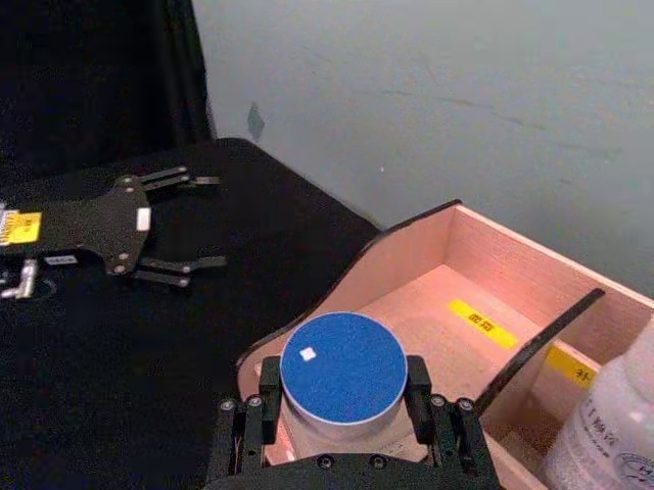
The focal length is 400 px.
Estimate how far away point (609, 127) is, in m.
0.271
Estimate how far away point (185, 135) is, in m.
0.887
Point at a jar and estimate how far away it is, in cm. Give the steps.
Pixel: (341, 368)
Opposite edges: (340, 312), (347, 444)
Size in pixels = sqrt((347 - 340)^2 + (444 - 312)^2) = 132 px
True size ≈ 4.7 cm
Distance from the camera = focal length * true size / size in pixels = 400 * 4.7 / 132 = 14.2 cm
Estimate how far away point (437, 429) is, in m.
0.128
